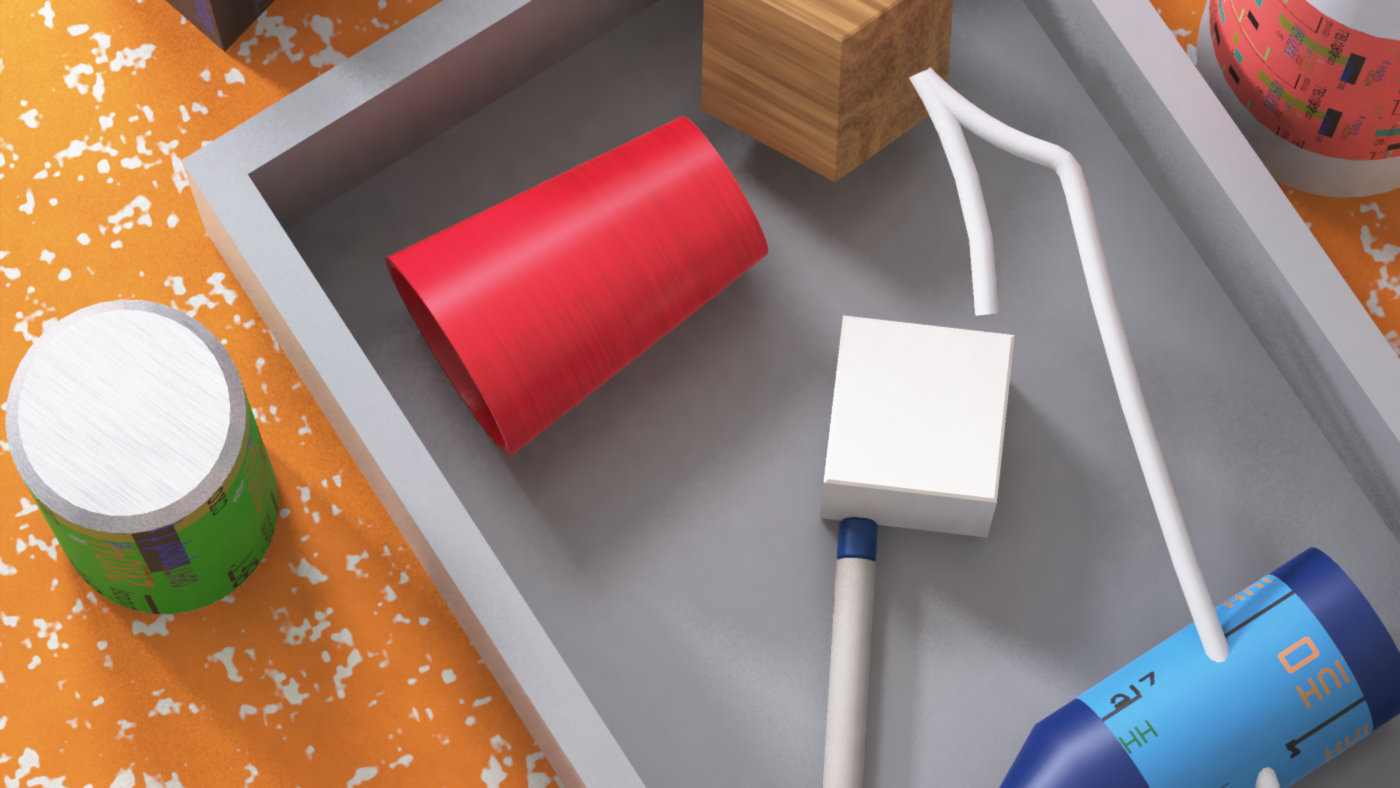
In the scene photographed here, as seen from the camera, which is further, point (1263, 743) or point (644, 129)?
point (644, 129)

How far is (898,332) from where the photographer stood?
58.01 inches

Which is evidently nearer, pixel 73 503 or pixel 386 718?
pixel 73 503

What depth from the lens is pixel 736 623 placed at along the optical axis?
1.504 meters

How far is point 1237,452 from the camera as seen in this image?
1.516m

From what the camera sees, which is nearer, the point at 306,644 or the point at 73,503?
the point at 73,503

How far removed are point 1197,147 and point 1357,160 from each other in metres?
0.062

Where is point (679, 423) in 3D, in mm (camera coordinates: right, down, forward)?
(-6, 9, 1518)

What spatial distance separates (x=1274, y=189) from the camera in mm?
1461

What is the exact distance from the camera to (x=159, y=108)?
154.4 cm

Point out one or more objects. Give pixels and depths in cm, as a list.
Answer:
- can [143, 455]: 139.3 cm
- cube [917, 426]: 146.7 cm

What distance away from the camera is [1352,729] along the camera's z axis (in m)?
1.457

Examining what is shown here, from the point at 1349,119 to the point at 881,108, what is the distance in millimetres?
137

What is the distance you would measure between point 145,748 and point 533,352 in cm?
16.7

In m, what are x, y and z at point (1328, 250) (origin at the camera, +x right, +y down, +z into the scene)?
(0.189, -0.043, 1.534)

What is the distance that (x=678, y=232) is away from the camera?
147.2cm

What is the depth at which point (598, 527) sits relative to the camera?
1.511m

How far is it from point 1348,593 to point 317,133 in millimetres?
323
